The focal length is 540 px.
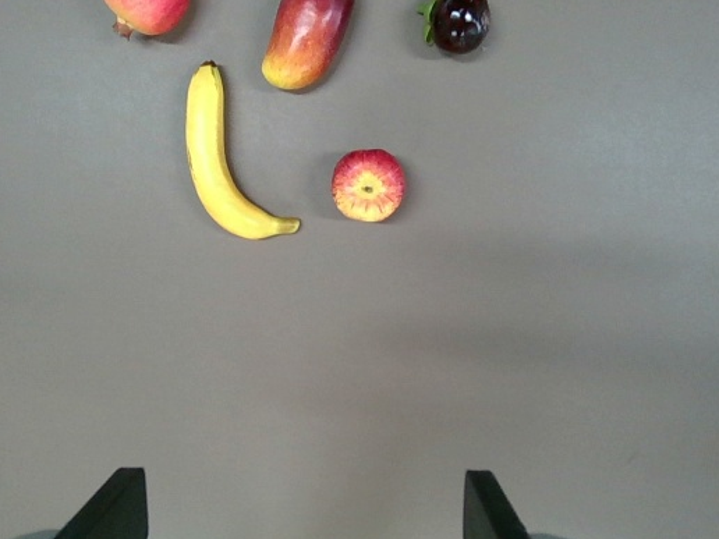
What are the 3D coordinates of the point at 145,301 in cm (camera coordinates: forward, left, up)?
(61.5, 24.8, -3.7)

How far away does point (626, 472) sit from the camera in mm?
655

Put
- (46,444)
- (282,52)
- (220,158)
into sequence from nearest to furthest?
(282,52), (220,158), (46,444)

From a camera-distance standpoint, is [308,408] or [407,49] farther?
[308,408]

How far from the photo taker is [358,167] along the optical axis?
529 mm

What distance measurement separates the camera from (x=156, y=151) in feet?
1.921

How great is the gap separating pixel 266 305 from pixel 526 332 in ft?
0.979

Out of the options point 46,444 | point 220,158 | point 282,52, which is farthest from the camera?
point 46,444

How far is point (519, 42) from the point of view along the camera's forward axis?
0.567 m

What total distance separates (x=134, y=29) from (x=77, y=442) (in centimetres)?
48.4

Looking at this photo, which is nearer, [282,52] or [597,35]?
[282,52]

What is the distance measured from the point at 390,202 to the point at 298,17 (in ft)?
0.631

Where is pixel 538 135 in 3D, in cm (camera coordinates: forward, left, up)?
(58.4, -18.9, 14.1)

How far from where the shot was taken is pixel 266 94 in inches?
22.67

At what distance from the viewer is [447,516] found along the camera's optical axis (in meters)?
0.666

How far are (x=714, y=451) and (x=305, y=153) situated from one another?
59.6cm

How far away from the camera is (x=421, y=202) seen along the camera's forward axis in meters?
0.597

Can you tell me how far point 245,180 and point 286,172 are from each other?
0.045m

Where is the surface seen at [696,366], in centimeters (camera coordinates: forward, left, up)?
(63.0, -38.8, -11.3)

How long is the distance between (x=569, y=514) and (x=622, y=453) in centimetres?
10.2

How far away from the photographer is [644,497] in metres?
0.660

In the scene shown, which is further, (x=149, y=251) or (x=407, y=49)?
(x=149, y=251)

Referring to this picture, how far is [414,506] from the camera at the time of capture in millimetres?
664
